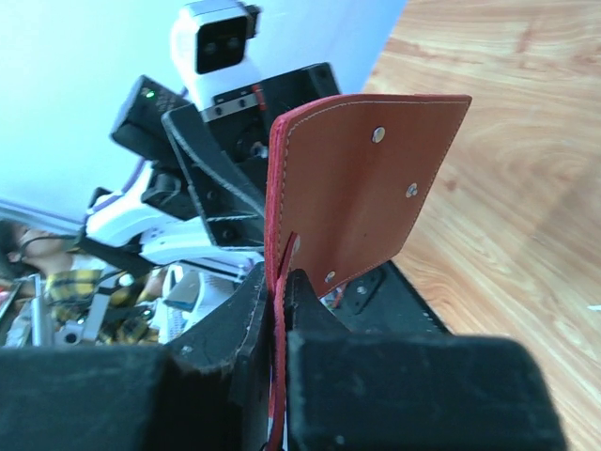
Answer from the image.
Measured in 3D, the distance from point <507, 132> to point <447, 61> is 175 millimeters.
The 3D distance between point <17, 51> and point <429, 402> comes to 814 millimeters.
distance from point <232, 60> to point <543, 126> is roughly 286 millimeters
The camera is separated from point <232, 60> by 294 millimeters.
